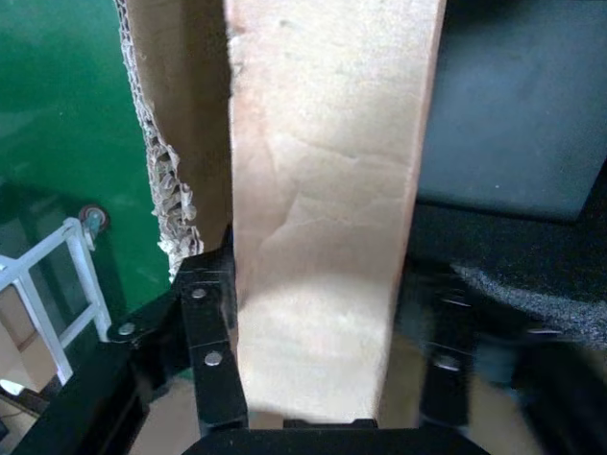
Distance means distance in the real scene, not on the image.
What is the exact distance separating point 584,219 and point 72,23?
1.30m

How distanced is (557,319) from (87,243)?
4.968ft

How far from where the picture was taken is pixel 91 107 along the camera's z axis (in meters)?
1.30

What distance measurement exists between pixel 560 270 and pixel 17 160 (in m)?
1.88

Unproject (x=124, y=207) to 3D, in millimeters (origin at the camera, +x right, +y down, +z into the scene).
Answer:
(-692, -76, 1566)

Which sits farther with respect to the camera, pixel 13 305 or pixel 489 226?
pixel 13 305

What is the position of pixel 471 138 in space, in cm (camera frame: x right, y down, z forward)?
(14.9, -8.0, 38.6)

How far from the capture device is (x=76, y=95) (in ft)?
4.24

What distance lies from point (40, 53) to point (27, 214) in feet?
2.91

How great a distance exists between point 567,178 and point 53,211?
189.7 centimetres

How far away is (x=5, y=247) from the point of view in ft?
6.90

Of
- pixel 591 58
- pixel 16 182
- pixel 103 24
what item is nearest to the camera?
pixel 591 58

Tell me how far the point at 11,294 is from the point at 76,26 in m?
0.81

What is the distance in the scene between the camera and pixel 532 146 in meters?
0.38

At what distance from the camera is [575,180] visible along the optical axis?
376mm

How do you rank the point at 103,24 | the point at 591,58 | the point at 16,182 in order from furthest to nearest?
the point at 16,182 → the point at 103,24 → the point at 591,58

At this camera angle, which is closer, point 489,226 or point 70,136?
point 489,226

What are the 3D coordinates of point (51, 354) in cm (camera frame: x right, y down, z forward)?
(-87.2, 44.1, 137.2)

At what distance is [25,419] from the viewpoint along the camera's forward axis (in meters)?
1.49

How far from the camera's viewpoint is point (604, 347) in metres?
0.32

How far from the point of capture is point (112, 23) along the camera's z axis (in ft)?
3.60

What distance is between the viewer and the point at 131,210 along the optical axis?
1566 mm
